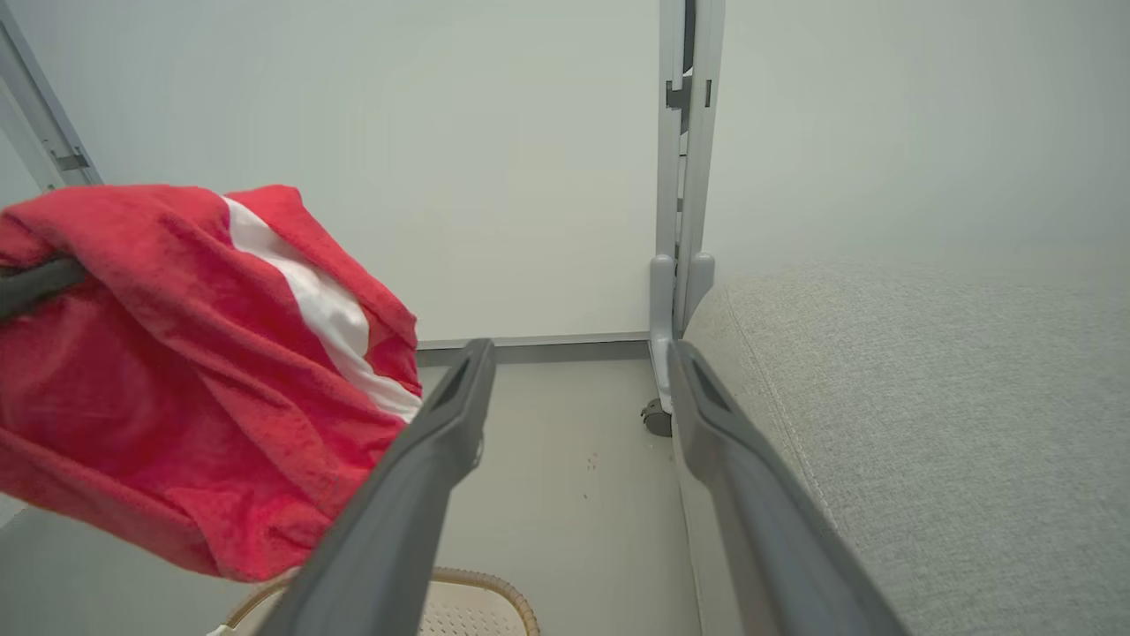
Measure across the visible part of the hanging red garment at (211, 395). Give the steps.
Actual span ≈ 16.7 cm
Edges: (211, 191), (211, 575)
Span in the image = 575 − 191 = 384 px
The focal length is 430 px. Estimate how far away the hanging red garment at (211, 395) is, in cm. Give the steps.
Distance from the camera = focal length × actual span / span in the image = 430 × 16.7 / 384 = 18.7 cm
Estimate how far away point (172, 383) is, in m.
0.175
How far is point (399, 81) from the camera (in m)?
0.624
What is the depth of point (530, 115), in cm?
64.2
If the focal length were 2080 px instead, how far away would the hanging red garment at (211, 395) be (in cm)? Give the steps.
Distance from the camera = focal length × actual span / span in the image = 2080 × 16.7 / 384 = 90.5 cm
